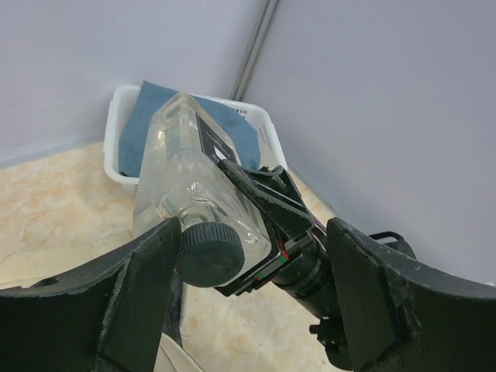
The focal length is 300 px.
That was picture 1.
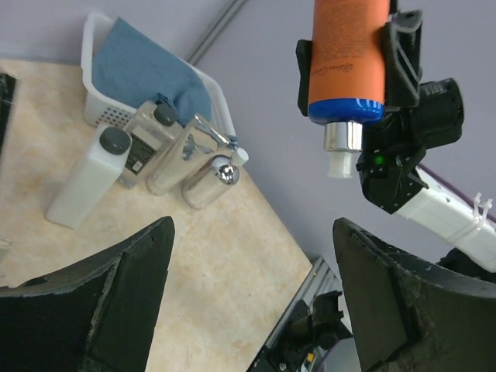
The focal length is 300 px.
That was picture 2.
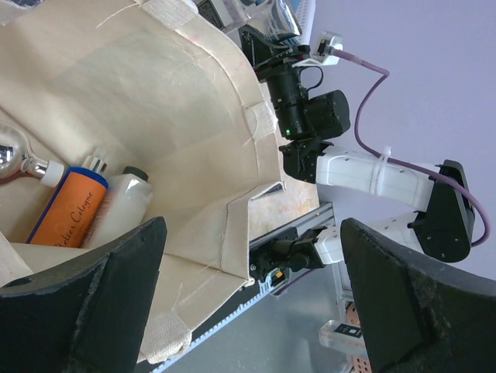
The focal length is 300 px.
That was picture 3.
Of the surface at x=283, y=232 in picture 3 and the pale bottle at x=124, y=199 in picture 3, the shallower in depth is the pale bottle at x=124, y=199 in picture 3.
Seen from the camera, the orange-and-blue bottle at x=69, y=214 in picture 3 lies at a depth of 361 mm.
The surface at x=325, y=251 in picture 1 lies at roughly 282 mm from the camera.
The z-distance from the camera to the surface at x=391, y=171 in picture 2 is 358 mm.
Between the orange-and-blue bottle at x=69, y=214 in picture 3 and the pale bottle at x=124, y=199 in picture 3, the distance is 65 mm.
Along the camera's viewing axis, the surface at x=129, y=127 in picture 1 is 583 mm out.
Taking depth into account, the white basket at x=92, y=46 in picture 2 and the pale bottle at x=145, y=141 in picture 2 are 229 mm apart.
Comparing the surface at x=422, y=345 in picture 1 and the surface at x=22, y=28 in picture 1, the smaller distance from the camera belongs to the surface at x=422, y=345 in picture 1.
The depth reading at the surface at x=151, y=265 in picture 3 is 130 mm.
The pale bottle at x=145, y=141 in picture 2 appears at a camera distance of 490 mm.
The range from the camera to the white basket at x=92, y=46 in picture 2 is 551 mm.
